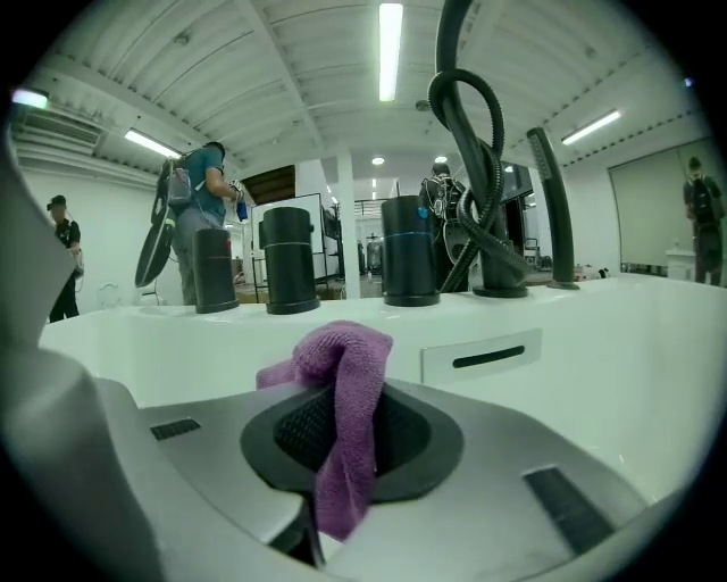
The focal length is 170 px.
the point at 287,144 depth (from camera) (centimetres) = 237.2
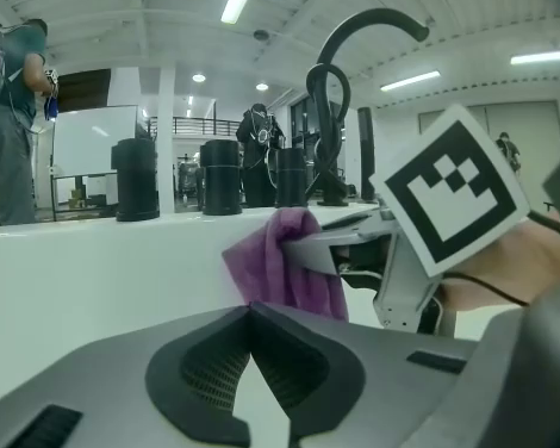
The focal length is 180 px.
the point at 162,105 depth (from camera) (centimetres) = 192.4
